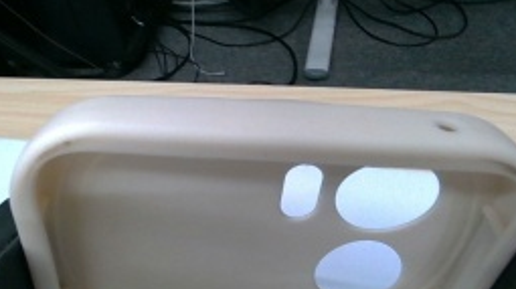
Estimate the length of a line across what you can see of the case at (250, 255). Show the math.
Physical size ≈ 8.0 cm
Edges: (27, 255), (510, 255)
Size in pixels = 510 − 27 = 483 px
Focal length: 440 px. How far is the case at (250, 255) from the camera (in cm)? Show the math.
Distance from the camera = focal length × physical size ÷ size in pixels = 440 × 8.0 ÷ 483 = 7.3 cm
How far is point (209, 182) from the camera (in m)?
0.07
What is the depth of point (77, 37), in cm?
133.2
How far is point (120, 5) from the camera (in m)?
1.32
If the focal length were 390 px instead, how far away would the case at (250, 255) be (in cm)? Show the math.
Distance from the camera = focal length × physical size ÷ size in pixels = 390 × 8.0 ÷ 483 = 6.5 cm
